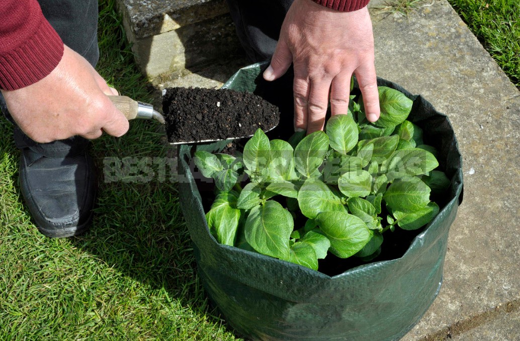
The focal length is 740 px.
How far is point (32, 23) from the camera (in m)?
0.833
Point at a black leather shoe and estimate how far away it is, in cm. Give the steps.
Location: (57, 184)
Edges: (18, 128), (74, 234)
Span in pixels = sqrt((74 - 18)^2 + (234 - 128)^2) = 120 px
True span ≈ 19.1 cm
Distance from the camera = focal length * true span / span in pixels = 740 * 19.1 / 120 = 117.8 cm
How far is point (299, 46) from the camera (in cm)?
92.5
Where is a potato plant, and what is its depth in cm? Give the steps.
Location: (327, 186)
Edges: (206, 215), (435, 161)
Span in pixels = sqrt((435 - 206)^2 + (215 - 161)^2) = 235 px
True span ≈ 28.5 cm
Distance from the camera = focal length * true span / span in pixels = 740 * 28.5 / 235 = 89.7 cm
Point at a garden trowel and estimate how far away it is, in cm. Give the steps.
Location: (152, 113)
Edges: (111, 100), (275, 127)
Span in pixels = sqrt((275 - 111)^2 + (127 - 100)^2) = 166 px
True span ≈ 22.0 cm
Distance from the camera = focal length * true span / span in pixels = 740 * 22.0 / 166 = 98.1 cm
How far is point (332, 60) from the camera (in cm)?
91.5
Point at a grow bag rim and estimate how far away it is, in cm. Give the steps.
Location: (357, 269)
Edges: (197, 194), (461, 194)
Span in pixels = 461 - 197 = 264 px
True span ≈ 30.9 cm
Distance from the camera = focal length * true span / span in pixels = 740 * 30.9 / 264 = 86.6 cm
